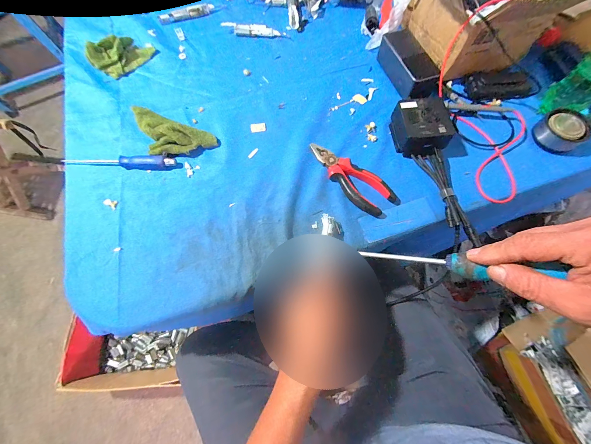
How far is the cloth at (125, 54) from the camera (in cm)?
50.3
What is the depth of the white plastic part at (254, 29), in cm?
53.6
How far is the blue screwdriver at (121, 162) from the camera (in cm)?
42.3
